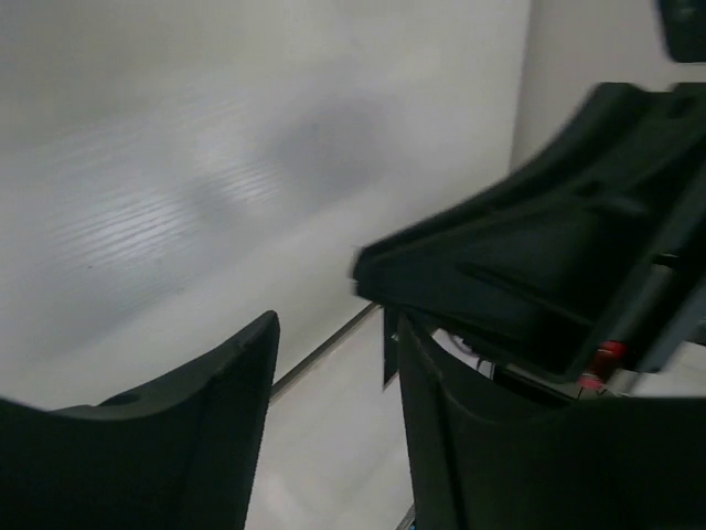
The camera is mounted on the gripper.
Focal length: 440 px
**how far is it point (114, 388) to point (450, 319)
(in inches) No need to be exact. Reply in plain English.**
Point (114, 388) and point (450, 319) are 8 in apart.

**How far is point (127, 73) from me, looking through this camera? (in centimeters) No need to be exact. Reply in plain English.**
From the viewpoint of this photo, point (127, 73) is 20 cm away.

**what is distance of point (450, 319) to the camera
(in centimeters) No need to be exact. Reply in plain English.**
The depth of point (450, 319) is 15 cm.

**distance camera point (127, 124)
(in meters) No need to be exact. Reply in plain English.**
Along the camera's viewing axis, point (127, 124) is 0.21 m out.

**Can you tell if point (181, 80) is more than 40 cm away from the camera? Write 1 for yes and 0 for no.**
0

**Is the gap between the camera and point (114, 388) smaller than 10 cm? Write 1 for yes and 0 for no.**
0

